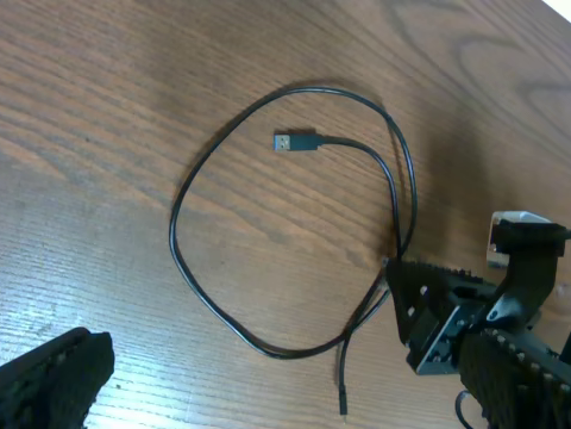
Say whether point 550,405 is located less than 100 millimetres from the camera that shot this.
Yes.

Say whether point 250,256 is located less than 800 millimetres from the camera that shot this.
Yes.

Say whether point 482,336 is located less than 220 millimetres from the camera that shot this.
Yes.

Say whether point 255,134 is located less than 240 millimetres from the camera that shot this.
No.

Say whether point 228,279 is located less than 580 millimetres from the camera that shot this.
Yes.

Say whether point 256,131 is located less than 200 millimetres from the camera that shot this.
No.

